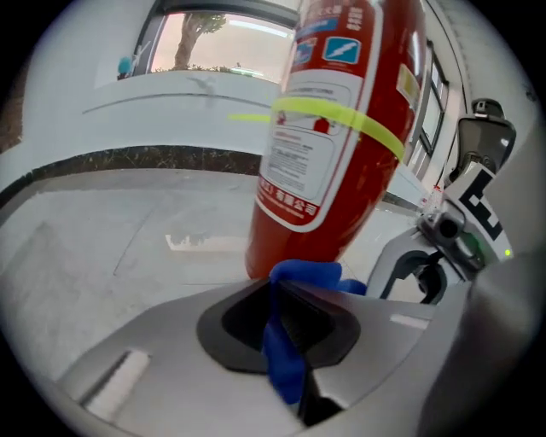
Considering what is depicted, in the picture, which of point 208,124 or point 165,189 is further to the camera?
point 208,124

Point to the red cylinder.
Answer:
(333, 129)

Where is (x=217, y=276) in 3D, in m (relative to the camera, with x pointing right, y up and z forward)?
(-0.075, -0.084, 0.161)

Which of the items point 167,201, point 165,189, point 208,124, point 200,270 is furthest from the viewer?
point 208,124

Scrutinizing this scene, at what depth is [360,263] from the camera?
0.811ft

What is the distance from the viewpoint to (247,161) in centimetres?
51.0

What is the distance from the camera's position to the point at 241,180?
0.47m

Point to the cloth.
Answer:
(286, 342)

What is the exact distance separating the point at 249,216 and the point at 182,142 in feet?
1.38

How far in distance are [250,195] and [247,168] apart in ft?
0.66

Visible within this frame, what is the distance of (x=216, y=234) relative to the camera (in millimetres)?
225

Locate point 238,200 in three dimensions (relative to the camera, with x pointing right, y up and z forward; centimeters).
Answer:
(-9.3, 4.6, 34.5)

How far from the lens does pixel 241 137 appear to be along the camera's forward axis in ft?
1.48

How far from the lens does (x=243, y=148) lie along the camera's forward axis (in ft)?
1.57

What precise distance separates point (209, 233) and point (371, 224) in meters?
0.55

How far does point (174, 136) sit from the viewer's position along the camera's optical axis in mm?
370

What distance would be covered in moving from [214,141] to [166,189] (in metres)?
0.26

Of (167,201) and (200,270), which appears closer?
(200,270)

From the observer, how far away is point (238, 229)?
0.25 m
